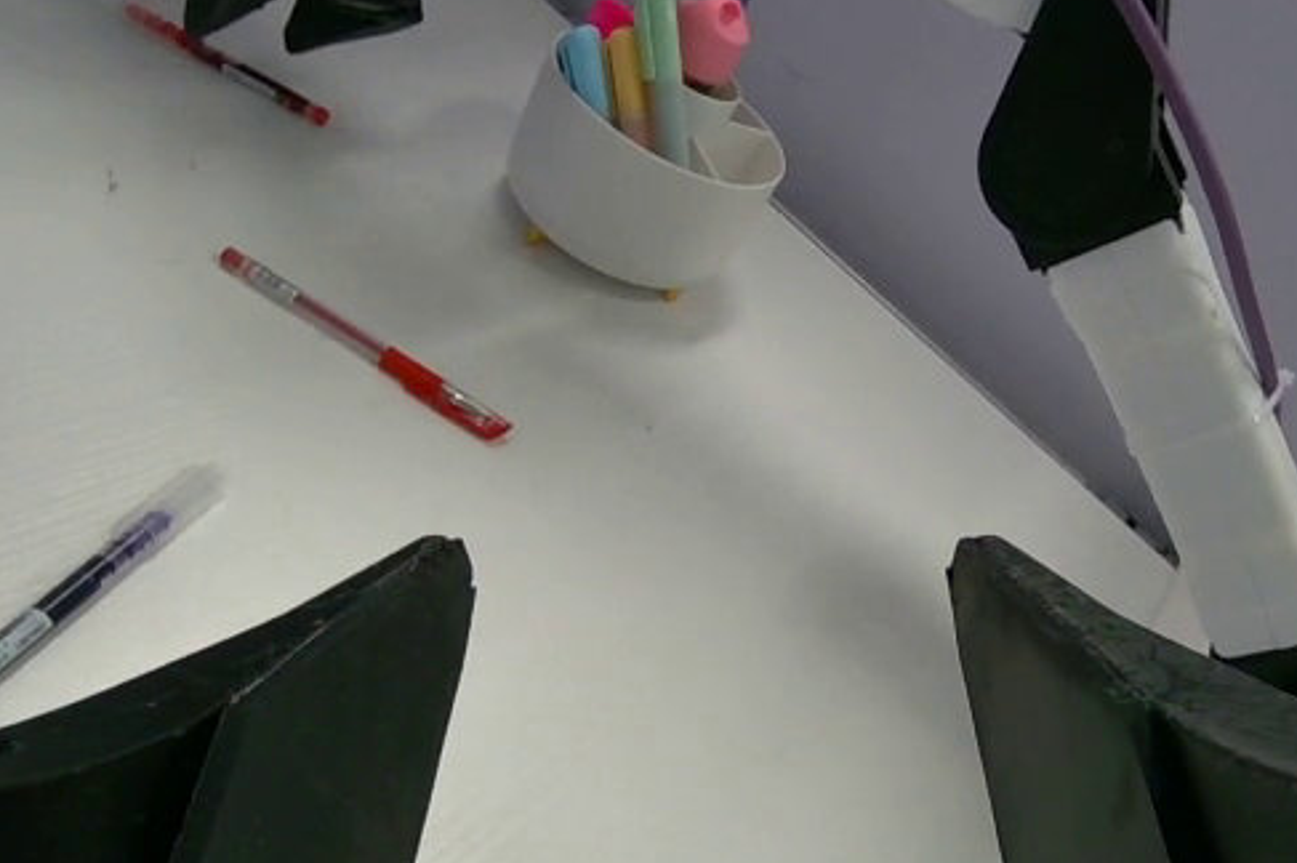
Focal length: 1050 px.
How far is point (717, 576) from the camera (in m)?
0.49
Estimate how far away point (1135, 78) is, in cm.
36.1
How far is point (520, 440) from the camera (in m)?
0.48
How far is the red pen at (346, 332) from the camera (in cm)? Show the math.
Actual size ≈ 14.9 cm
Endpoints: (224, 250), (501, 435)
Apparent size = √((501 − 224)² + (435 − 250)²) = 333 px
Depth = focal length × actual size ÷ apparent size = 1050 × 14.9 ÷ 333 = 47.0 cm
